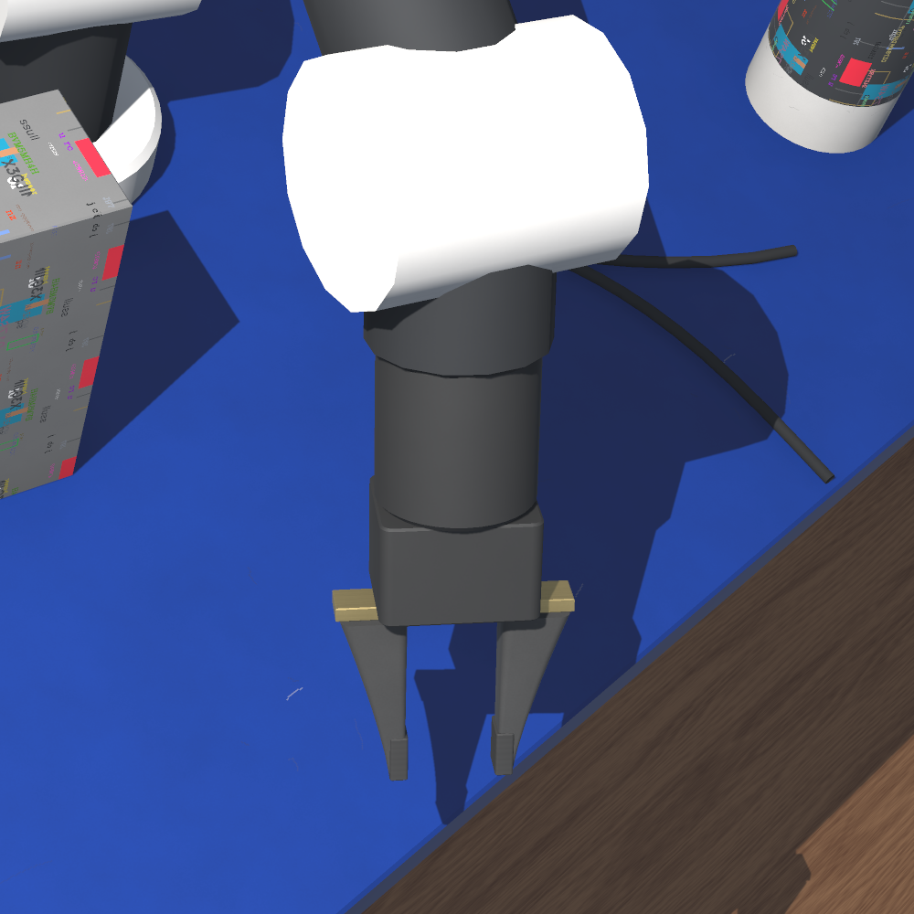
Operator: Is point 12,323 set back farther from the camera than point 855,44?
A. No
B. Yes
Robot: A.
Operator: Point 503,681 is how far from the camera?
A. 1009 millimeters
B. 4184 millimeters
C. 2055 millimeters
Robot: A.
Operator: distance from camera to point 82,209?
A. 261 millimeters
B. 414 millimeters
C. 657 millimeters
D. 1043 millimeters
Robot: D.
Operator: Say whether point 129,584 is located less than 3000 millimeters from the camera that shot this.
A. Yes
B. No
Robot: A.
Operator: Report the depth value at point 31,94.
A. 1245 millimeters
B. 2317 millimeters
Robot: A.
